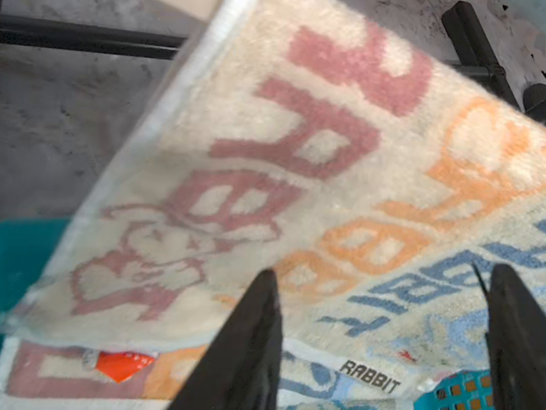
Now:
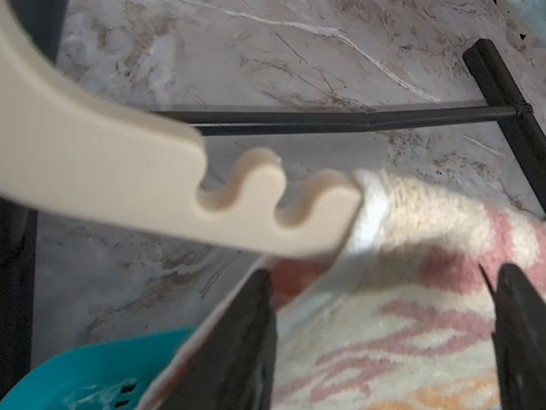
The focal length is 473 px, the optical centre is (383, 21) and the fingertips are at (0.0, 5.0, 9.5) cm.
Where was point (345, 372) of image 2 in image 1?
[250, 196]
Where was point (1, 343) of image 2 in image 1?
out of view
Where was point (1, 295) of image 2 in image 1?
out of view
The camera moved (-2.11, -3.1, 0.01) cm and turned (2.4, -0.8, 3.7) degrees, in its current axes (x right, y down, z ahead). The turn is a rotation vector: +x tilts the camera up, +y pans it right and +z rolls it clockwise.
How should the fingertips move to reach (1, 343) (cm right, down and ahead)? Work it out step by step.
Same point in image 1: out of view, so can't triangulate
Depth ≈ 23.5 cm
Right of the camera ≈ -19.0 cm
Down from the camera ≈ 14.9 cm
From the fingertips = (right, down, depth) - fingertips = (-19.0, 14.9, 23.5) - (0.0, 5.0, 9.5) = (-19.0, 9.9, 14.0) cm
Would closing now pinch that exact spot? no
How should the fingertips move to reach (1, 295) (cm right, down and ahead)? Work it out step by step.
Same point in image 1: out of view, so can't triangulate
Depth ≈ 24.5 cm
Right of the camera ≈ -19.8 cm
Down from the camera ≈ 13.2 cm
From the fingertips = (right, down, depth) - fingertips = (-19.8, 13.2, 24.5) - (0.0, 5.0, 9.5) = (-19.8, 8.2, 15.0) cm
Would closing now pinch that exact spot? no
